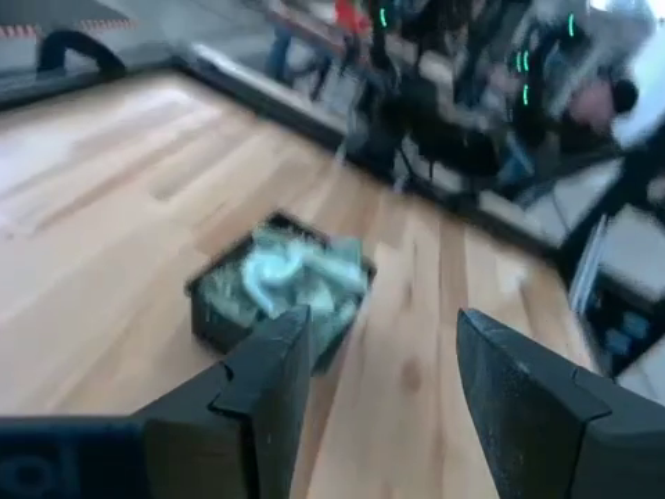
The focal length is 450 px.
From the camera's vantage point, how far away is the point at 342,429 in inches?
13.19

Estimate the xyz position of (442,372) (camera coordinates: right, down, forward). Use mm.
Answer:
(107, 119, 429)

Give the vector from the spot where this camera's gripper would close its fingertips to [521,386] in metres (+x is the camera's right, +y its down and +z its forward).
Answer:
(0.018, 0.003, -0.034)

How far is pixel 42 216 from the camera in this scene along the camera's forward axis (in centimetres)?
38.0

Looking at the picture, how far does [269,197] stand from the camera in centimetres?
55.3

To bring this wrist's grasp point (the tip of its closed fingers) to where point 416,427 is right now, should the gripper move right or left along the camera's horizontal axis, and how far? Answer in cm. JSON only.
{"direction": "right", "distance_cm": 5.5}

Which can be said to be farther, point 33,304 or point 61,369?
point 33,304

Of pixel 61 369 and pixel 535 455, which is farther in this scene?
pixel 61 369

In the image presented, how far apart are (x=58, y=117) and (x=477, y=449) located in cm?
54.2

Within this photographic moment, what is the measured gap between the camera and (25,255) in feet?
1.123

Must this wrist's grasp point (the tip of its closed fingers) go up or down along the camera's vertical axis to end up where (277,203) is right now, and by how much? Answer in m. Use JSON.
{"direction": "up", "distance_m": 0.077}

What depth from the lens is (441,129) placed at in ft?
2.368

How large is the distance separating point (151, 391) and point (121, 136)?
341 mm

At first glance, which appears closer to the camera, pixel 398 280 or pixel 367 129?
pixel 398 280

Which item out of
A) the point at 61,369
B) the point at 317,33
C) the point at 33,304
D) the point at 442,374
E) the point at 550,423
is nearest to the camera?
the point at 550,423

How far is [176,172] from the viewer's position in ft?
1.685

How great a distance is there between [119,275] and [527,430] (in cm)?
35.4

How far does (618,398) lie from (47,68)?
2.358 feet

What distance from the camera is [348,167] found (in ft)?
2.390

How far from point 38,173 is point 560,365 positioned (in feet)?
1.544

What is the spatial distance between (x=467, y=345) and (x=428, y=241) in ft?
1.797

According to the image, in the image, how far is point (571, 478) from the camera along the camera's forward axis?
2.44 inches

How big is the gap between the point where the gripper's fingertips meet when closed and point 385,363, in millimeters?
312

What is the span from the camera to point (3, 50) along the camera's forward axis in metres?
2.355

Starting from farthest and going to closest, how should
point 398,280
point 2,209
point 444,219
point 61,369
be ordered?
point 444,219, point 398,280, point 2,209, point 61,369

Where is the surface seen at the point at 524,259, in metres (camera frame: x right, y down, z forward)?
(0.319, 0.017, 0.732)

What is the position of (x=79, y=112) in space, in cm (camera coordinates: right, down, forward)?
(-29.1, -15.8, 52.8)
